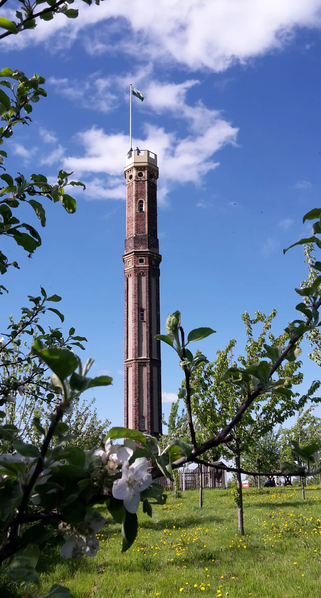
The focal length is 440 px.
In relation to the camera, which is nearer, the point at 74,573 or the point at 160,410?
the point at 74,573

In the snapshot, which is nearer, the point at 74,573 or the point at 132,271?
the point at 74,573

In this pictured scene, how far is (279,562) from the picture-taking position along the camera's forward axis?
21.7 feet

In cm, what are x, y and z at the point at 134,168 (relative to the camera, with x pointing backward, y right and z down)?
(-2842, -171, -846)

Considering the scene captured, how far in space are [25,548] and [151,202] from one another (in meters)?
28.2

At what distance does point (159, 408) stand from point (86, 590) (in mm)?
19290

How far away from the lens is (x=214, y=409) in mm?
11438

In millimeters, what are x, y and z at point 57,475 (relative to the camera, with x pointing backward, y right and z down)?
(-782, -184, 314)

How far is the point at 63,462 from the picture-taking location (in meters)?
1.14

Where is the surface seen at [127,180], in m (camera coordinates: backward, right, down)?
(-28.98, -2.19, -7.82)

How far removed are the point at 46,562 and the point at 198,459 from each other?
26.3 ft

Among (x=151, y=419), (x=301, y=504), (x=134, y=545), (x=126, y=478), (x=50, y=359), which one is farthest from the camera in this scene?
(x=151, y=419)

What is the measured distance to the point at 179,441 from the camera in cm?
77

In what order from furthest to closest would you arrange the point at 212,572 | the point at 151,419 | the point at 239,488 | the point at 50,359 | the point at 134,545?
the point at 151,419
the point at 239,488
the point at 134,545
the point at 212,572
the point at 50,359

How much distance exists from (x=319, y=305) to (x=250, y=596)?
538 cm

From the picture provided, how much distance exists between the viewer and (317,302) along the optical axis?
46.8 inches

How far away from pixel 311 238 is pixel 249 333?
10.6 m

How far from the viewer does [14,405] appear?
26.5 feet

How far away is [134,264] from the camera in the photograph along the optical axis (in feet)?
88.3

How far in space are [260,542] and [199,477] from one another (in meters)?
8.40

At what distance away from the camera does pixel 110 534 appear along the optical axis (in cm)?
973

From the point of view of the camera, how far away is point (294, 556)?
6.89 m

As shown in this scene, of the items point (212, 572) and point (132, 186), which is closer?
point (212, 572)
